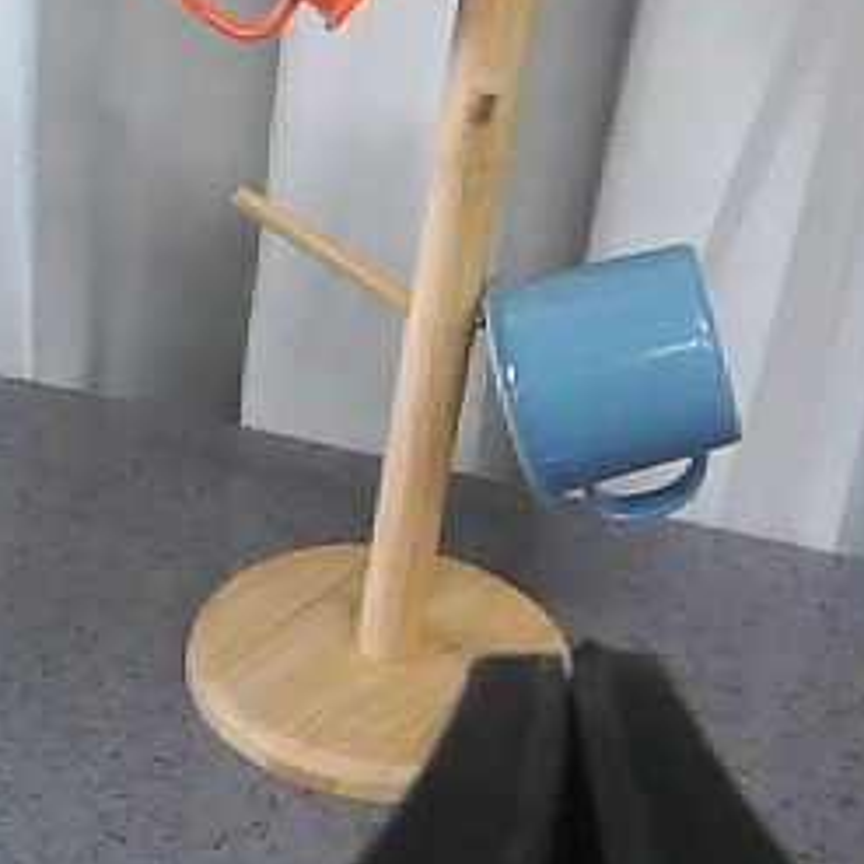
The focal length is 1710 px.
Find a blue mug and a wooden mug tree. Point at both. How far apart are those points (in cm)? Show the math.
Blue mug: at (610, 365), depth ≈ 50.9 cm
Wooden mug tree: at (330, 655), depth ≈ 56.4 cm
Offset across the image ≈ 13.2 cm
Depth offset = 56.4 − 50.9 = 5.5 cm
Distance = √(offset across the image² + depth offset²) = √(13.2² + 5.5²) = 14.3 cm
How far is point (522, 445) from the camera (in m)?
0.512
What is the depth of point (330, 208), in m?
0.691
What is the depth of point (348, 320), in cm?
70.0
